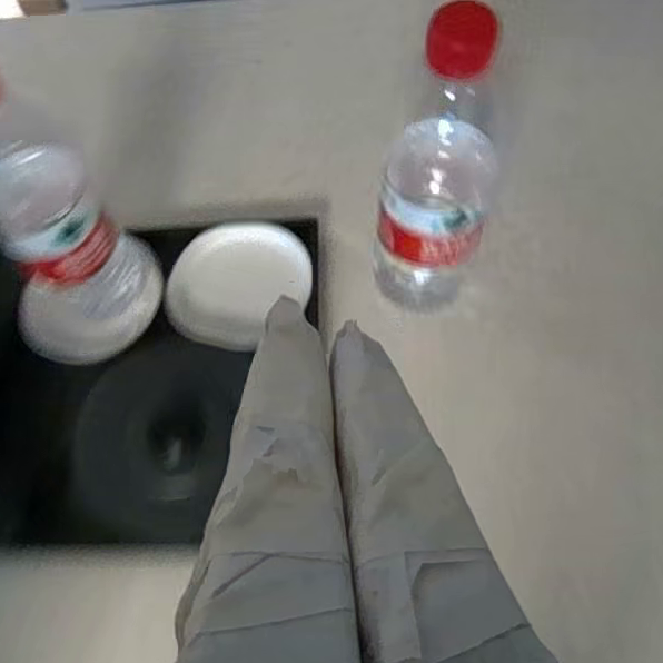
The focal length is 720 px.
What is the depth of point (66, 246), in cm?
42.0
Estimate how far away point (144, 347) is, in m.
0.475
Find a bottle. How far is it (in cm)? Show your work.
Position in the image: (442, 162)
Edge pixels: (394, 142), (497, 168)
Span in pixels = √((497 − 394)² + (168 − 142)²) = 106 px
True span ≈ 5.3 cm
Depth = focal length × true span / span in pixels = 720 × 5.3 / 106 = 36.0 cm
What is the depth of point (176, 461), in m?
0.435
